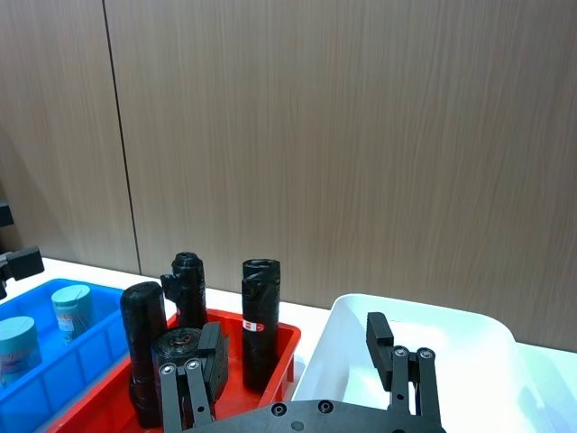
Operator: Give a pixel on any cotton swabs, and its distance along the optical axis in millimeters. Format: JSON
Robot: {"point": [69, 307], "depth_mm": 492}
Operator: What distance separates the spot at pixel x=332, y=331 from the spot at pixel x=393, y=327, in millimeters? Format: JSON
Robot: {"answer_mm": 86}
